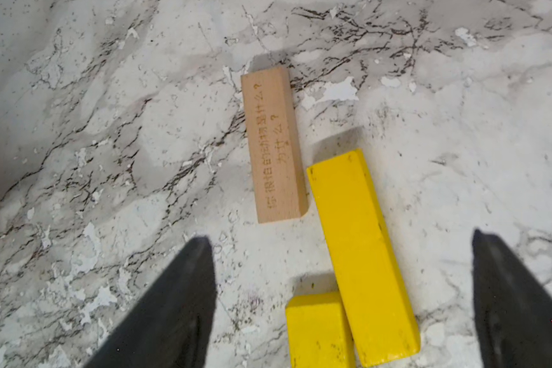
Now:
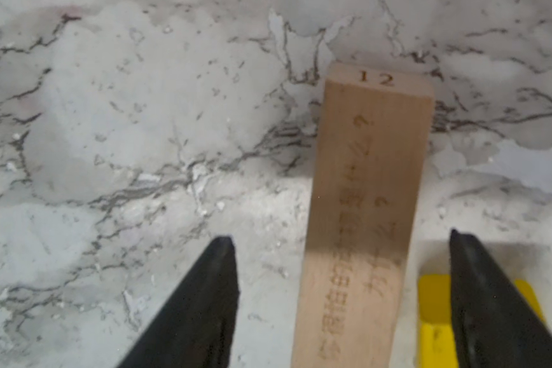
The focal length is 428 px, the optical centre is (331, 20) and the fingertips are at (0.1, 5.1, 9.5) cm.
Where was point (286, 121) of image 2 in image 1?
[238, 111]
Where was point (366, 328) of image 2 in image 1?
[284, 182]
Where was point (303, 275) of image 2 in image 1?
[251, 166]
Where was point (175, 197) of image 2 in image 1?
[199, 169]
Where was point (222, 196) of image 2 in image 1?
[220, 159]
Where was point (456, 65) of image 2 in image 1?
[297, 59]
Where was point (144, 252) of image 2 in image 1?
[189, 205]
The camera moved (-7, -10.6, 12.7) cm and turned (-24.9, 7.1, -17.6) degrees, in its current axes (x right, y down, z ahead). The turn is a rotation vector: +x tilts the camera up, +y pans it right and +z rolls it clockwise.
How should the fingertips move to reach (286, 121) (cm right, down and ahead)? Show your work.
In image 1: (238, 111)
Lens distortion: small
Corrected for the turn = (238, 111) rotated by (24.9, -7.1, 17.6) degrees = (183, -119)
Disparity in y = -119 - 121 = -240 px
Pixels from centre = -119 - 20 = -139 px
Depth = (focal length × move down - pixels from centre × move ahead) / disparity = (428 × (-10.6) - (-139) × 12.7) / (-240) = (-4536.8 - (-1765.3)) / (-240) = -2771.5 / (-240) = 11.5 cm
Right of the camera ≈ -1.2 cm
Down from the camera ≈ 2.5 cm
Offset = (right, down, depth) - fingertips = (-1.2, 2.5, 11.5) - (0.1, 5.1, 9.5) = (-1.3, -2.6, 2.0) cm
If I closed now, would that point be between the fingertips? no
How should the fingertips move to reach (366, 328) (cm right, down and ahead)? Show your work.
In image 1: (284, 182)
Lens distortion: small
Corrected for the turn = (284, 182) rotated by (24.9, -7.1, 17.6) degrees = (216, -36)
Disparity in y = -36 - 328 = -364 px
Pixels from centre = -36 - 20 = -56 px
Depth = (focal length × move down - pixels from centre × move ahead) / disparity = (428 × (-10.6) - (-56) × 12.7) / (-364) = (-4536.8 - (-711.2)) / (-364) = -3825.6 / (-364) = 10.5 cm
Right of the camera ≈ 0.9 cm
Down from the camera ≈ 7.1 cm
Offset = (right, down, depth) - fingertips = (0.9, 7.1, 10.5) - (0.1, 5.1, 9.5) = (0.8, 2.0, 1.0) cm
If I closed now, would that point be between the fingertips? no
